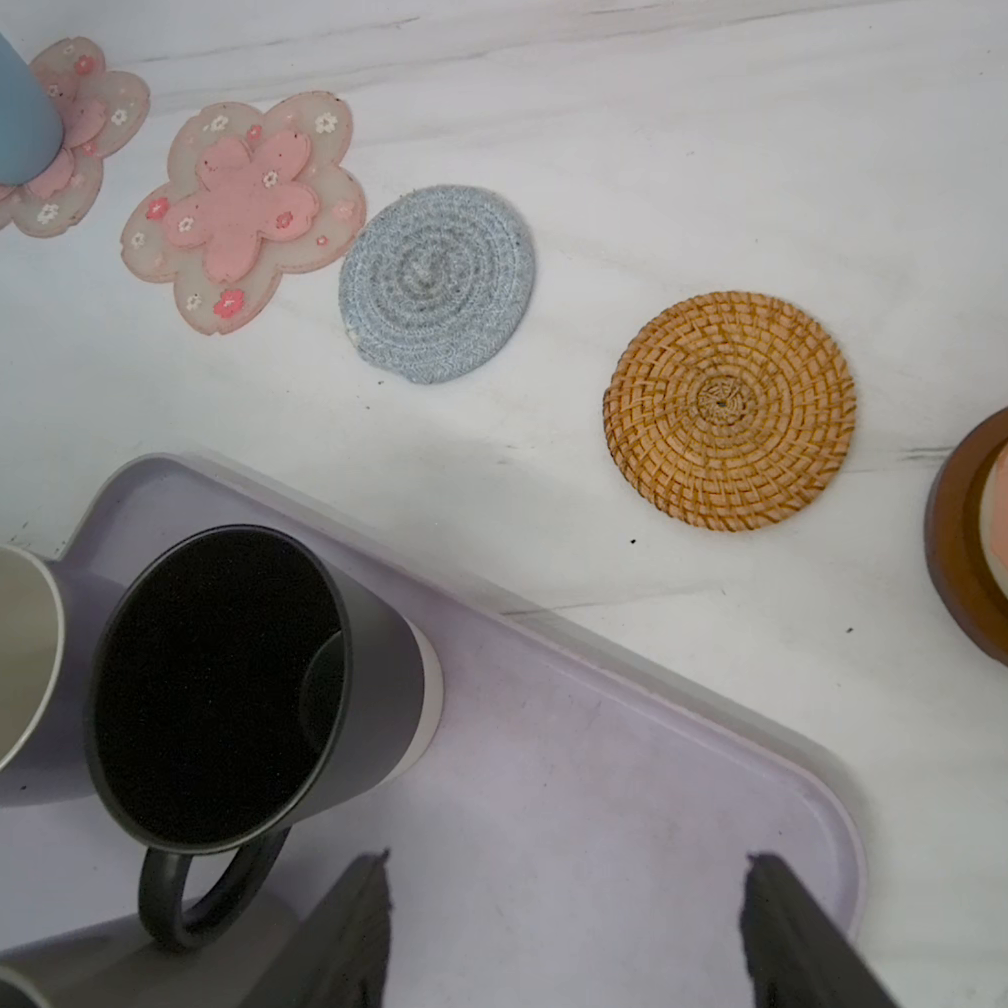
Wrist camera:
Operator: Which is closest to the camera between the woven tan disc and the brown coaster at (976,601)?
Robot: brown coaster
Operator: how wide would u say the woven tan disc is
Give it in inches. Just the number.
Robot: 4.2
